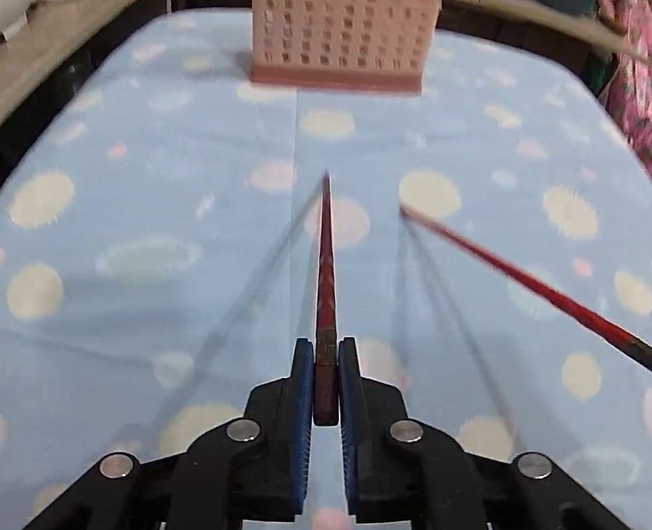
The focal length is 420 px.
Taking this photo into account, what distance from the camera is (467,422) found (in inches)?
8.46

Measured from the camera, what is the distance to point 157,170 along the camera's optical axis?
1.016 feet

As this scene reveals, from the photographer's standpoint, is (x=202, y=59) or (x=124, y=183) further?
(x=202, y=59)

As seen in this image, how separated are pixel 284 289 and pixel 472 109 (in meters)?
0.303

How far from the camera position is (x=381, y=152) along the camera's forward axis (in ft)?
1.133

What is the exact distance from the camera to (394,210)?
30.6cm

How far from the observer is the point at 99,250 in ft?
0.849

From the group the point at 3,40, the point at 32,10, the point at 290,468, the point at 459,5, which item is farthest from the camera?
the point at 459,5

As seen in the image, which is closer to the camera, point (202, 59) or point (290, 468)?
point (290, 468)

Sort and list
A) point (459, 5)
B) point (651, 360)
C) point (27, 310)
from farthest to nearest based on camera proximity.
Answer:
point (459, 5) → point (27, 310) → point (651, 360)

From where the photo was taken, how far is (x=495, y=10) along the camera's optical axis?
73.3cm

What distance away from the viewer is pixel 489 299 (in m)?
0.267

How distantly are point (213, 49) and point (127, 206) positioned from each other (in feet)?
0.885

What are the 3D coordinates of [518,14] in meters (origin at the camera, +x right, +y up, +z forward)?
(0.404, 0.515, 0.682)

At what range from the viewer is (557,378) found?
234mm

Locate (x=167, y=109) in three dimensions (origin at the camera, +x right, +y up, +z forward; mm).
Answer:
(-154, 148, 359)

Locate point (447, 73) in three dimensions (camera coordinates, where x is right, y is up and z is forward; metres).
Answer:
(0.151, 0.234, 0.458)

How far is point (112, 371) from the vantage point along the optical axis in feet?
0.693

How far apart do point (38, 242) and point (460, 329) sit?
0.996 ft

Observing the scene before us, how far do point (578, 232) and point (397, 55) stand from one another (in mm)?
248

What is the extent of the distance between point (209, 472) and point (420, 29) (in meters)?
0.419

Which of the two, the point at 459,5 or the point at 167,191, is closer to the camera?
the point at 167,191

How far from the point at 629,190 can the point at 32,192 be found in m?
0.590
